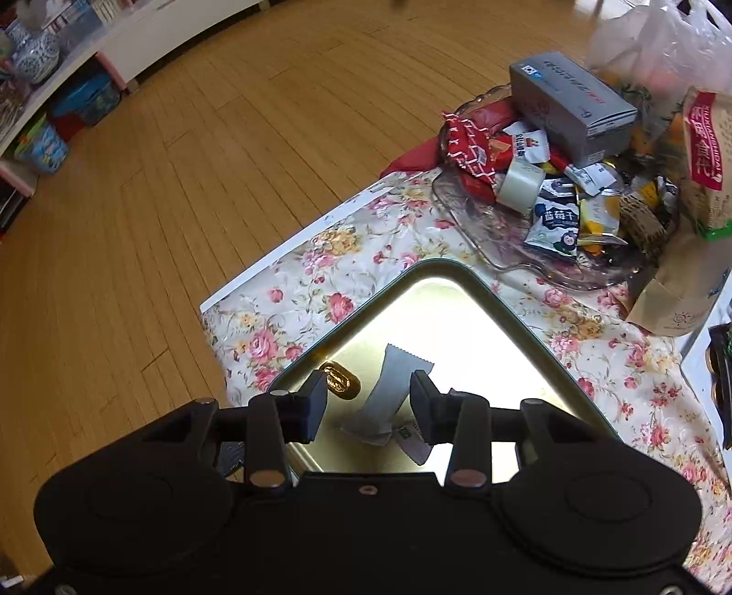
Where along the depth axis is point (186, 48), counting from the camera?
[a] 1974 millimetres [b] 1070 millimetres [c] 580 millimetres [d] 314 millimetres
b
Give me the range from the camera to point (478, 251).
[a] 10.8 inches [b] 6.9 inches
a
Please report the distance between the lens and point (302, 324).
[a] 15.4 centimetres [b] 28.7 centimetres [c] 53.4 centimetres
b
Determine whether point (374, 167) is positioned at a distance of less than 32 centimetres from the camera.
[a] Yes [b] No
b
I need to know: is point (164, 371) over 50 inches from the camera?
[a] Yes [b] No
b
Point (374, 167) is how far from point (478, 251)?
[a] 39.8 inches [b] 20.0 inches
b
